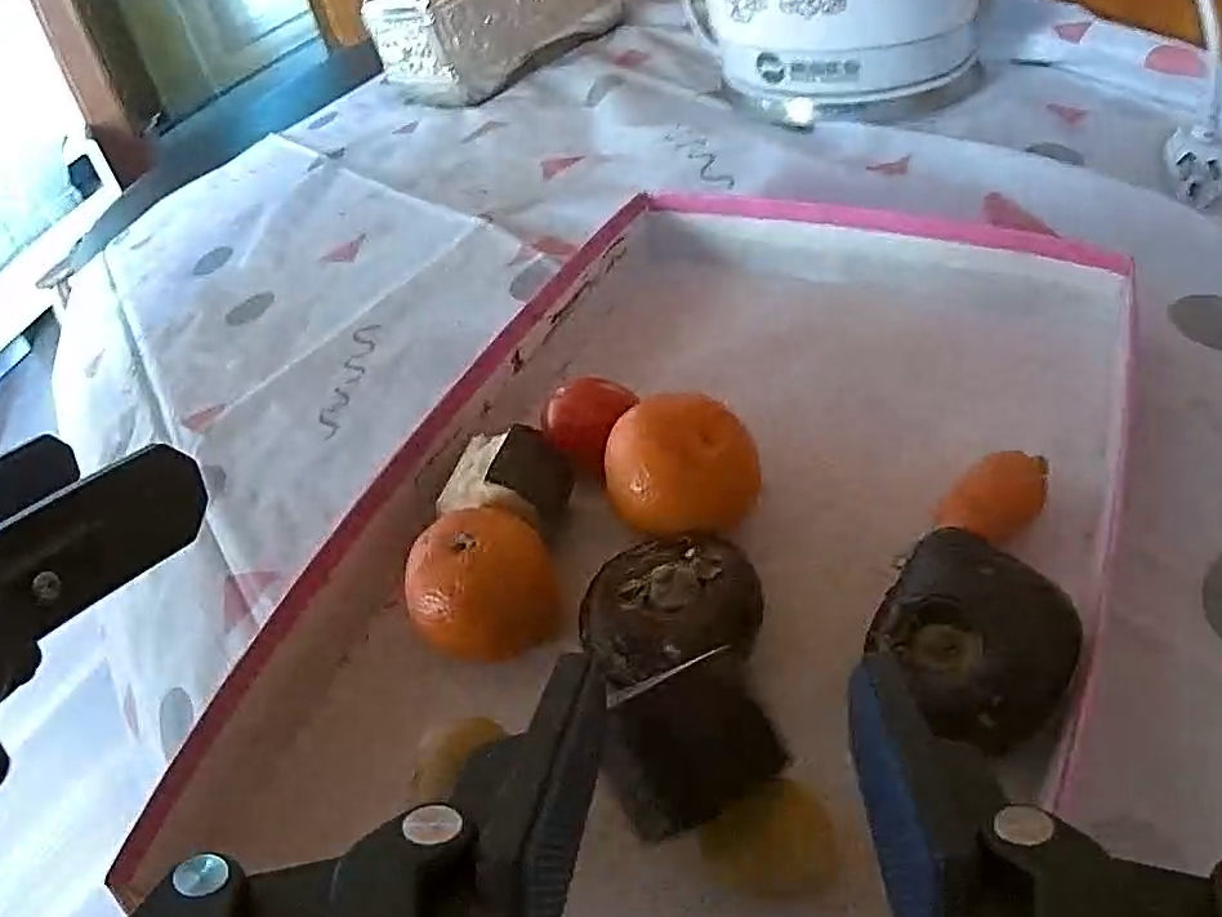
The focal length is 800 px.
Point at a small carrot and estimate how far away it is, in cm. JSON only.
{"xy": [989, 494], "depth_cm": 18.9}
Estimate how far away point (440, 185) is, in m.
0.42
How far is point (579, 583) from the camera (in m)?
0.21
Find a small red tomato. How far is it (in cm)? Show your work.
Location: (589, 417)
Edge pixels: (567, 456), (604, 379)
Size in the image = sqrt((604 - 567)**2 + (456 - 379)**2) = 85 px
Physical size ~ 2.4 cm
Depth = focal length * physical size / size in the image = 800 * 2.4 / 85 = 22.6 cm
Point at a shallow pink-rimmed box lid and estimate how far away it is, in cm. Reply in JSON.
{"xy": [1122, 388], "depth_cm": 20.4}
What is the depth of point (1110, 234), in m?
0.28
